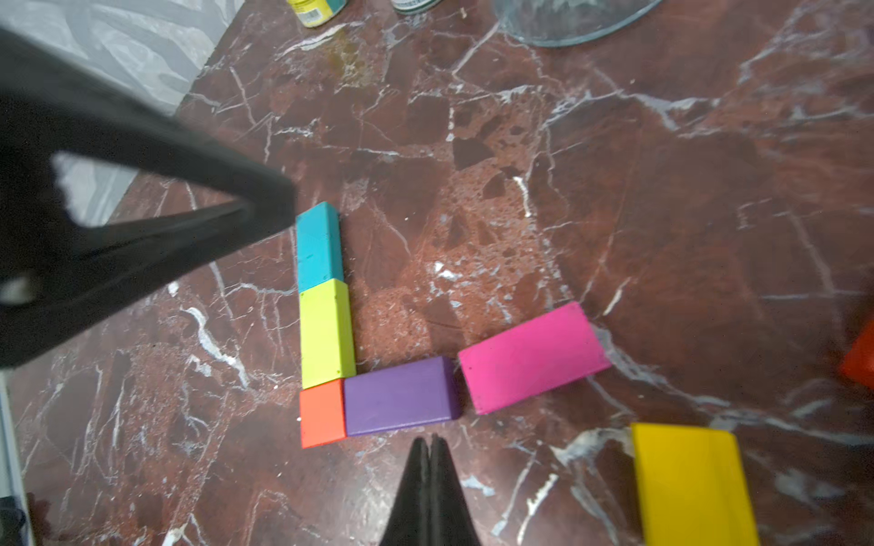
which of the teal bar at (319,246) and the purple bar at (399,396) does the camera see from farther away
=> teal bar
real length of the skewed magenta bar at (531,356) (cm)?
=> 6.1
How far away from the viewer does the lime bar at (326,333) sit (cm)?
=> 19.0
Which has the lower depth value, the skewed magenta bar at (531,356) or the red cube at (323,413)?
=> skewed magenta bar
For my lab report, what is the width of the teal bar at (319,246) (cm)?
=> 3.3
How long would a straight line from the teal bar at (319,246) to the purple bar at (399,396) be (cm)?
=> 11.3
